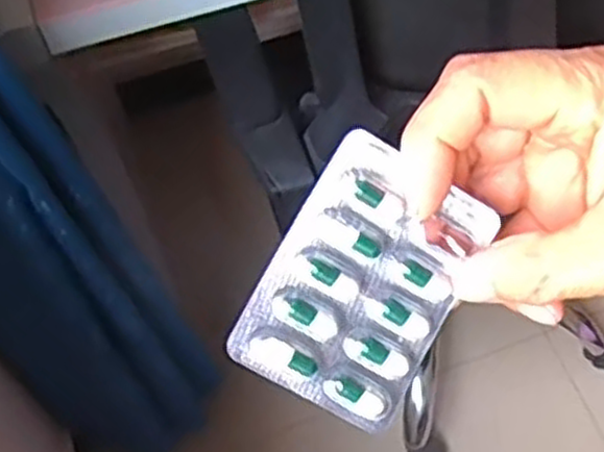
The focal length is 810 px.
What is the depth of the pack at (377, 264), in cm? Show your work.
Opposite edges: (397, 150), (269, 381)
Actual size: about 8.0 cm
Size in pixels = sqrt((397 - 269)^2 + (381 - 150)^2) = 264 px
Distance = focal length * actual size / size in pixels = 810 * 8.0 / 264 = 24.5 cm
